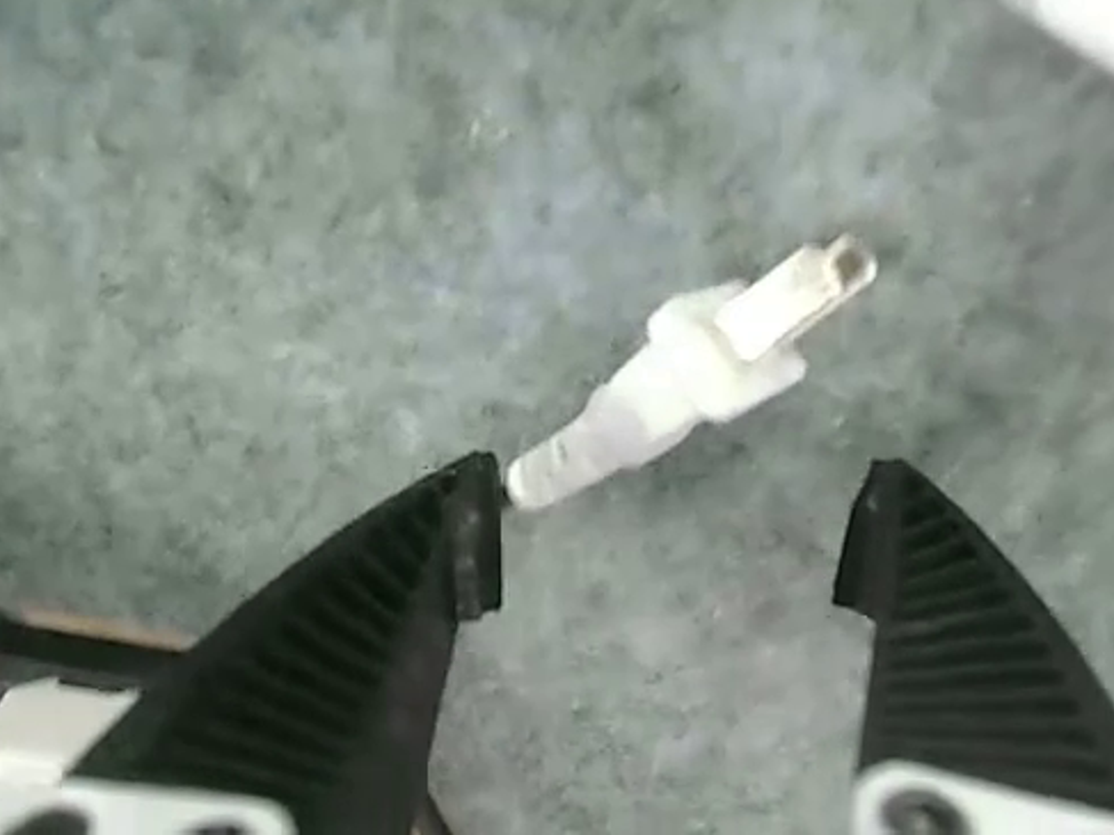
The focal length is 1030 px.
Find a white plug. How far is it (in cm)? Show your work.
Pixel: (717, 355)
Endpoints: (545, 439), (875, 270)
Size in pixels = sqrt((875 - 545)**2 + (439 - 270)**2) = 371 px
Real size ~ 4.8 cm
Depth = focal length * real size / size in pixels = 1030 * 4.8 / 371 = 13.3 cm
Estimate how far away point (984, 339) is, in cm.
12.6
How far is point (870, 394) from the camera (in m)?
0.13
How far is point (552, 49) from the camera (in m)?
0.11
